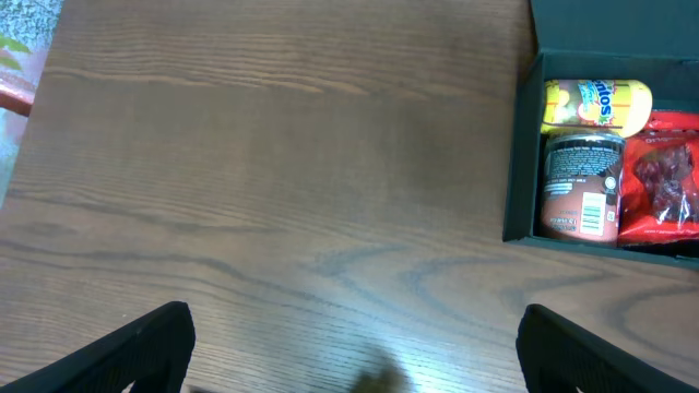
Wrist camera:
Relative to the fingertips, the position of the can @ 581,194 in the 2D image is higher.
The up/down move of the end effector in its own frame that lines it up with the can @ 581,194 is 66 mm down.
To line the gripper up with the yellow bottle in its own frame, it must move 3 mm up.
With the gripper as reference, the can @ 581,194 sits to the right.
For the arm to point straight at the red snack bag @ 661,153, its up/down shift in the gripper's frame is 39 mm down.
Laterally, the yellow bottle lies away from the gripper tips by 228 mm to the right.
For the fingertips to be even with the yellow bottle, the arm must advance 274 mm.
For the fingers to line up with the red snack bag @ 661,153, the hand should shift 297 mm to the right.
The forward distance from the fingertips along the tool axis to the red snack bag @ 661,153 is 251 mm.
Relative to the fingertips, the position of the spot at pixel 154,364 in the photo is lower.
